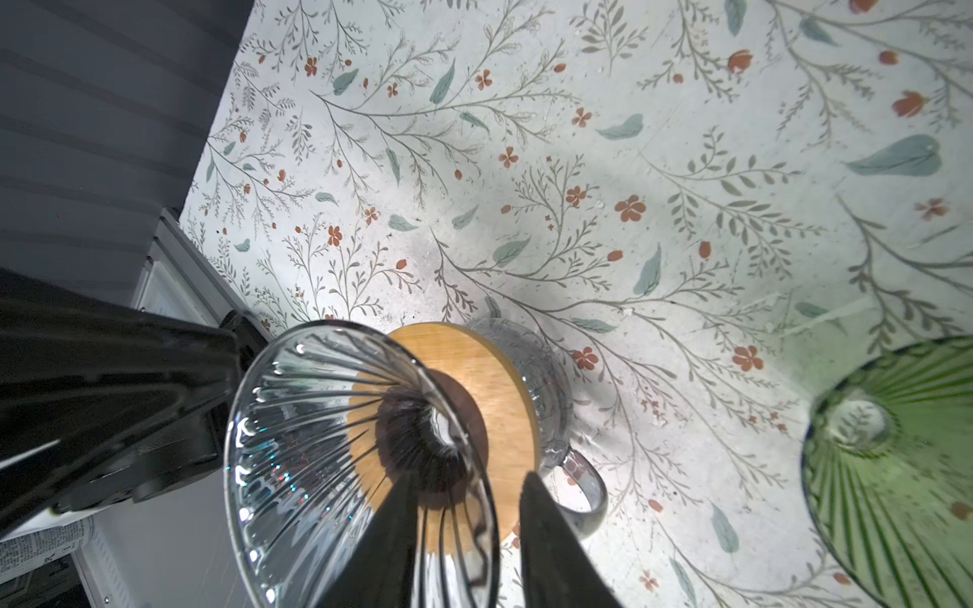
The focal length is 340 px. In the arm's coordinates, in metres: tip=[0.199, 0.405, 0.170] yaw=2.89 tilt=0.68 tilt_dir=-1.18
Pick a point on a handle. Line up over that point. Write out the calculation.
Handle: at (583, 469)
Spot straight below the gripper: (518, 434)
Gap right in the image ≈ 0.014 m
Gap up in the image ≈ -0.046 m
Image right, in the arm's axes = (cos(yaw), sin(yaw)) = (cos(2.89), sin(2.89)) = (-0.969, 0.249)
Image up, in the arm's axes = (-sin(yaw), cos(yaw)) = (-0.249, -0.969)
Move = gap right * image right + gap up * image up = 0.014 * (-0.969, 0.249) + (-0.046) * (-0.249, -0.969) = (-0.002, 0.048) m
New position = tip + move = (0.199, 0.405) + (-0.002, 0.048) = (0.197, 0.453) m
Distance to move = sqrt((-0.002)^2 + 0.048^2) = 0.048 m
Already lined up (within 0.02 m)? 0.048 >= 0.02, so no
